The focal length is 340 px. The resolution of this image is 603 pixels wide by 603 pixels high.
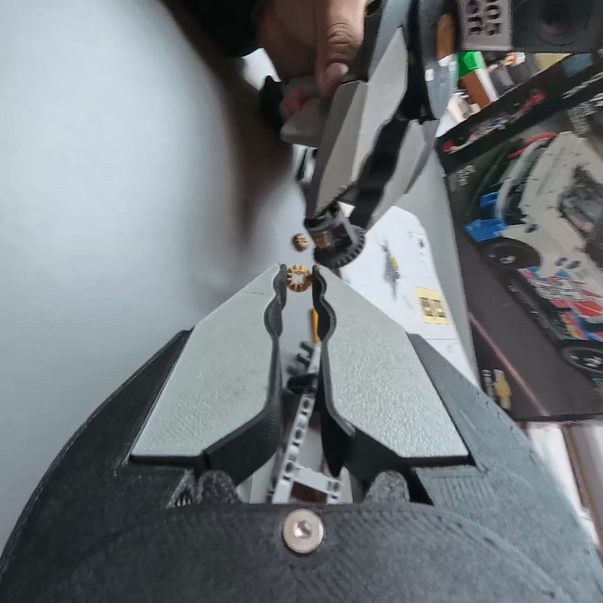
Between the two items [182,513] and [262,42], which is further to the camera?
[262,42]

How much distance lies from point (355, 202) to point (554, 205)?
361 mm

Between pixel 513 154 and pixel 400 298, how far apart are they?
326 millimetres

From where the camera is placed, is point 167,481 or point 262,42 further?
point 262,42

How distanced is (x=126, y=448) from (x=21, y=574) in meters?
0.02

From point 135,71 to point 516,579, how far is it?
0.805 feet

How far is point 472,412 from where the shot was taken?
73 millimetres

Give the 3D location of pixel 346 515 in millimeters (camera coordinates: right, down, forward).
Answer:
(7, 33, 52)

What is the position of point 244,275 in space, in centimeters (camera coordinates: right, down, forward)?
(-3.3, -1.5, 19.4)

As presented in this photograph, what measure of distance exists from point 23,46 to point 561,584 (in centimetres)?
24.0

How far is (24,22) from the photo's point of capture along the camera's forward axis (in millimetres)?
149

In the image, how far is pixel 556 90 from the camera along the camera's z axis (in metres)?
0.45

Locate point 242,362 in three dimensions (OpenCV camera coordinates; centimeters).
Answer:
(-1.5, 1.6, 8.5)

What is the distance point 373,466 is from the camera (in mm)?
67

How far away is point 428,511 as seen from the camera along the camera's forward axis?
0.171 feet

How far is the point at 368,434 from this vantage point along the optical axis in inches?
2.67

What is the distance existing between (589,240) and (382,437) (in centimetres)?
43.5

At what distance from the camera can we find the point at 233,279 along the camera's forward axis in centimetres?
18.8

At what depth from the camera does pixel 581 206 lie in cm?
38.6

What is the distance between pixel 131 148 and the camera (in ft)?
0.55
